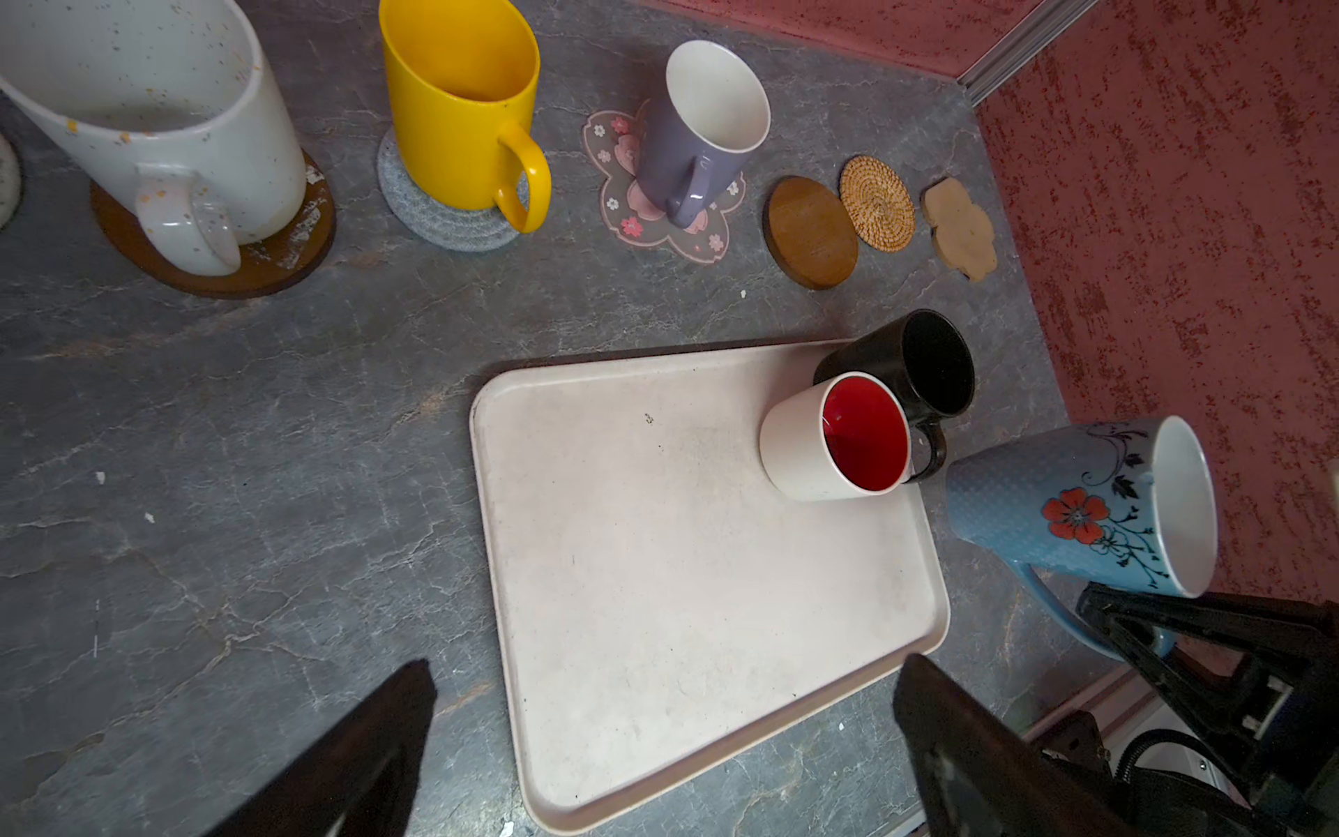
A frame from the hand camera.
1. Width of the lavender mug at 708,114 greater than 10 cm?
No
